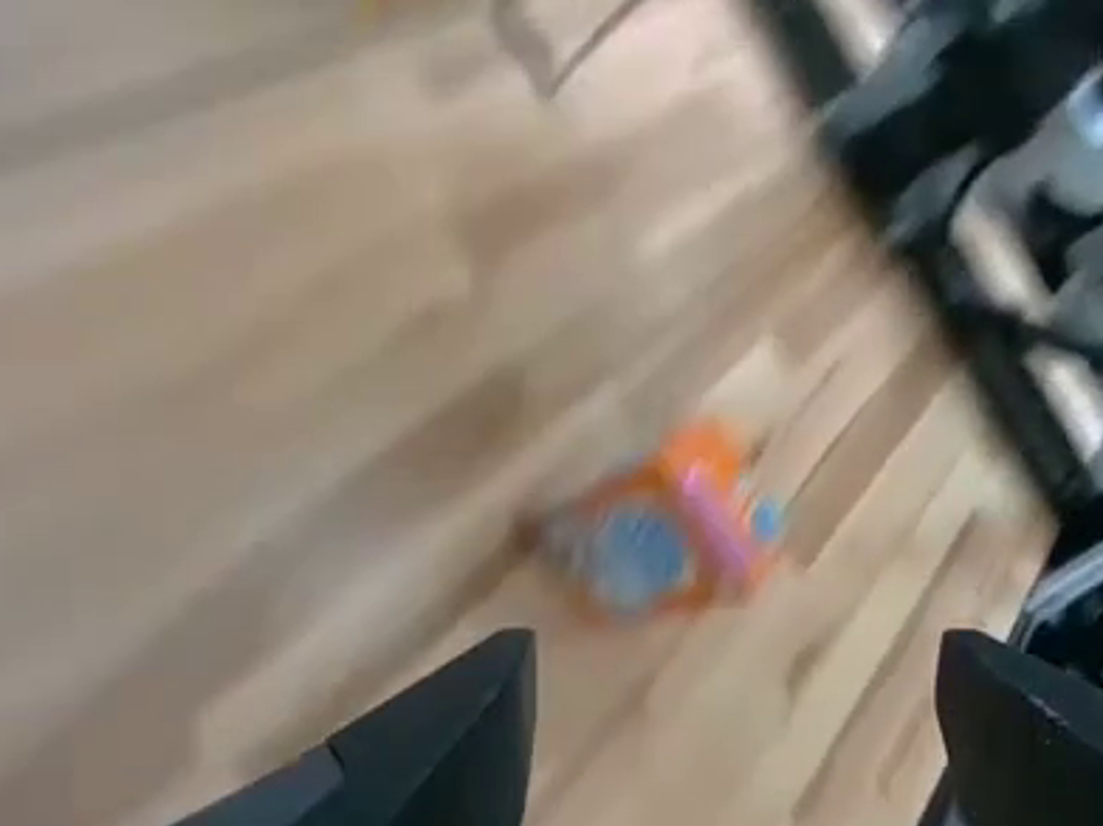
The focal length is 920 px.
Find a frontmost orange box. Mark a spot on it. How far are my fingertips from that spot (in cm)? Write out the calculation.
Where the fingertips would meet: pixel (751, 675), depth ≈ 11.0 cm
Frontmost orange box: pixel (655, 545), depth ≈ 41.9 cm
Ahead = object depth - fingertip depth = 41.9 - 11.0 = 30.9 cm
Right of the fingertips ≈ -1.5 cm
Down from the fingertips ≈ -0.5 cm
Distance = sqrt(ahead^2 + right^2 + down^2) = sqrt(30.9^2 + (-1.5)^2 + (-0.5)^2) = 30.9 cm
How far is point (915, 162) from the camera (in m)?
0.721
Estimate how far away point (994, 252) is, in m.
0.860
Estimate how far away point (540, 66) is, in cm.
55.7
